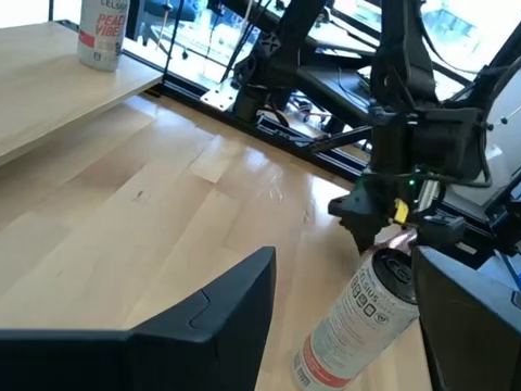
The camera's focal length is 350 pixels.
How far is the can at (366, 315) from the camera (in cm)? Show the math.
Real size: about 5.2 cm
Edges: (339, 297), (396, 336)
Apparent size = sqrt((396 - 339)^2 + (336 - 297)^2) = 69 px
Depth = focal length * real size / apparent size = 350 * 5.2 / 69 = 26.4 cm
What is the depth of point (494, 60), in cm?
58.2
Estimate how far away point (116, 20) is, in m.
0.50
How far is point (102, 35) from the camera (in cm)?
50.0
